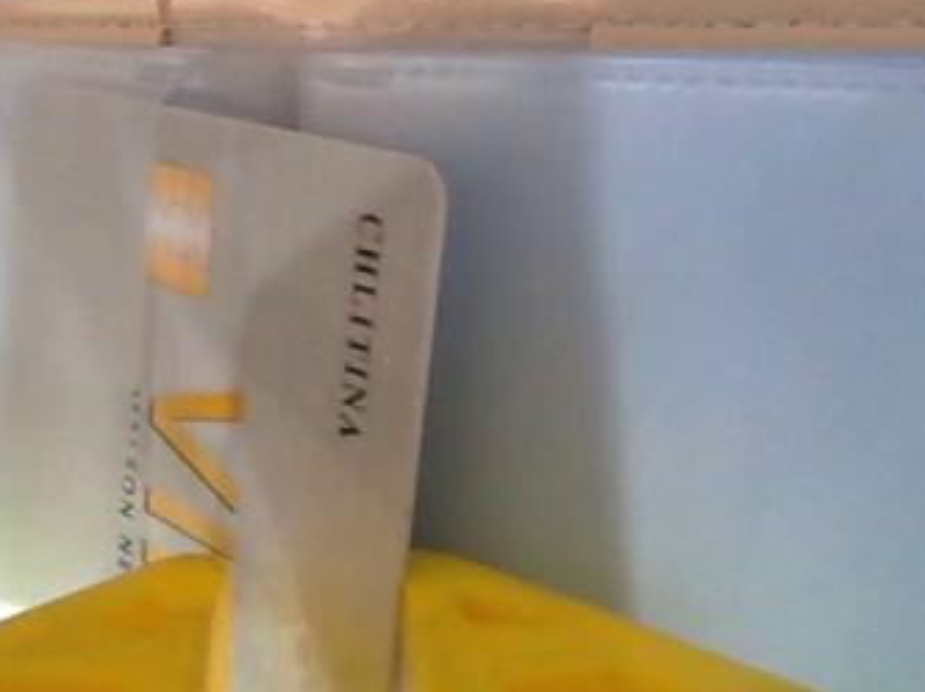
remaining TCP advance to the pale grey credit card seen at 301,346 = 7 mm
